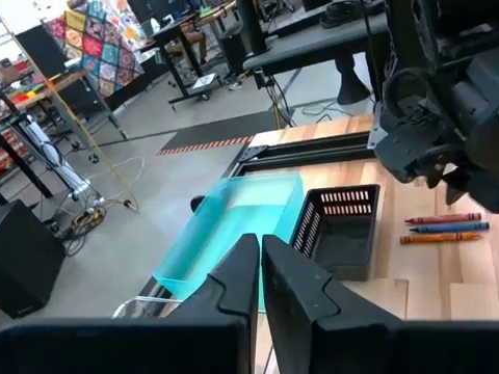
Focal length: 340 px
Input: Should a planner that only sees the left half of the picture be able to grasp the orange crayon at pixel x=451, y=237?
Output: No.
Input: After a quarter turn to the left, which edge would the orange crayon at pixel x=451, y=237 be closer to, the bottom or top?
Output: Top.
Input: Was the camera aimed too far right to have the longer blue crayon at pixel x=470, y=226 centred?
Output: No.
